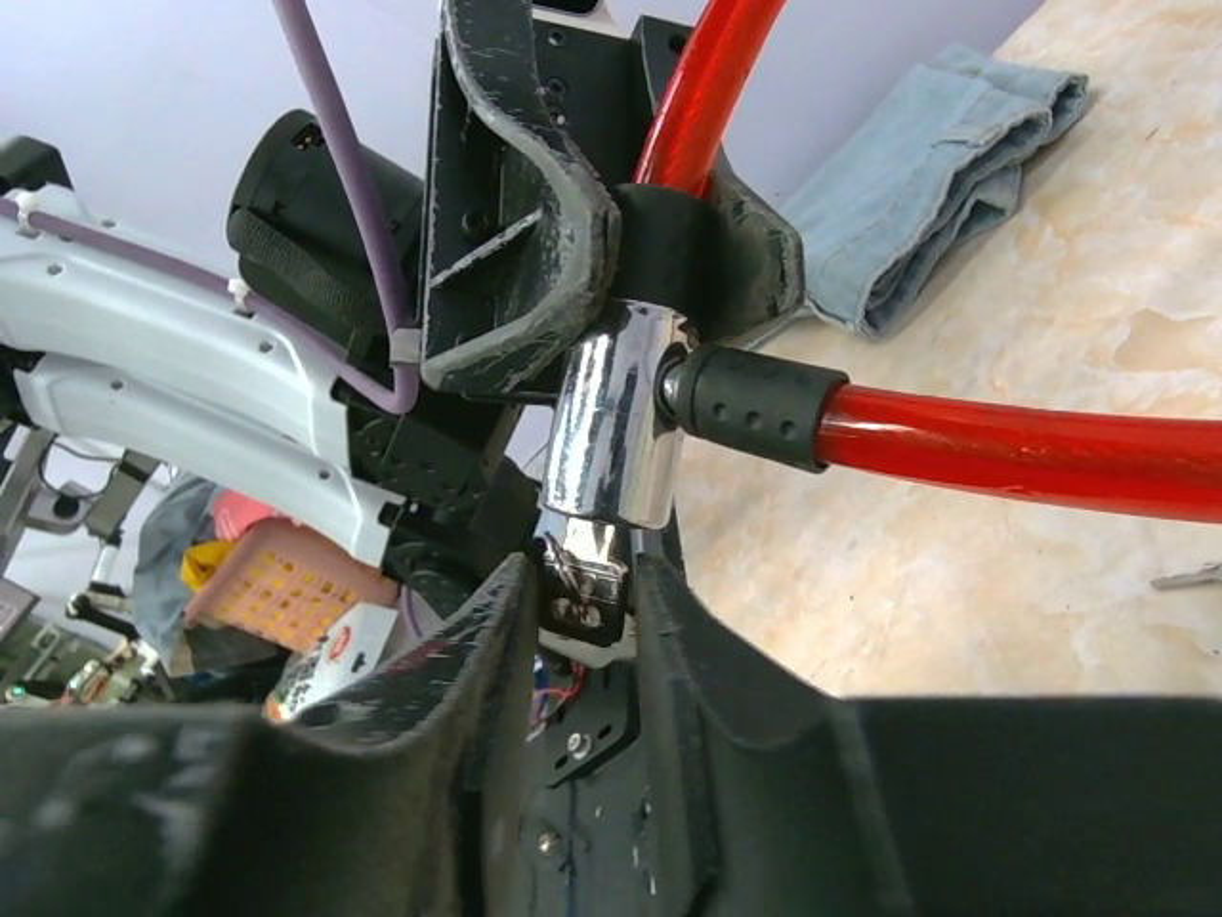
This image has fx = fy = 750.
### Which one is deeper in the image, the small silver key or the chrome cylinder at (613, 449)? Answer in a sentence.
The farther one is the small silver key.

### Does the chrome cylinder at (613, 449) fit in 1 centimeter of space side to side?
No

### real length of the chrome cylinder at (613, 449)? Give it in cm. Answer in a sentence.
I'd guess 4 centimeters.

